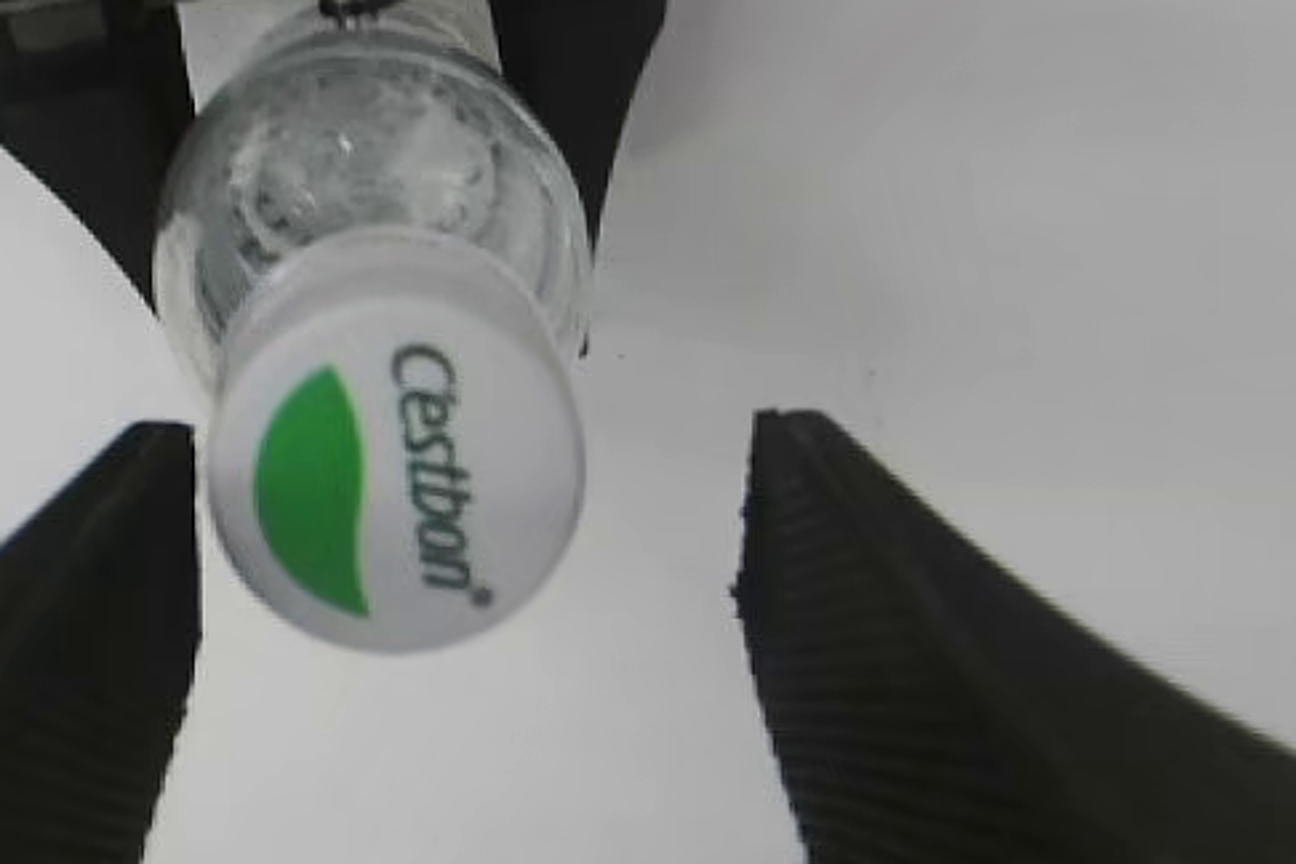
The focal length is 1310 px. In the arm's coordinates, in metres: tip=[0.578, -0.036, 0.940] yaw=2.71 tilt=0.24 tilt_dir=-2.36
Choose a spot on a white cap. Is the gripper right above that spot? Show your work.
White cap: at (393, 470)
Spot straight below the gripper: (479, 515)
Offset right in the image ≈ -0.008 m
Offset up in the image ≈ 0.010 m
Image right, in the arm's axes = (cos(yaw), sin(yaw)) = (cos(2.71), sin(2.71)) = (-0.908, 0.418)
Image up, in the arm's axes = (-sin(yaw), cos(yaw)) = (-0.418, -0.908)
Move = offset right × image right + offset up × image up = -0.008 × (-0.908, 0.418) + 0.010 × (-0.418, -0.908) = (0.003, -0.012) m
Goal = tip + move = (0.578, -0.036) + (0.003, -0.012) = (0.581, -0.048) m
Distance to move = √(0.003² + (-0.012)²) = 0.012 m
Lined up (within 0.02 m)? 0.012 < 0.02, so yes
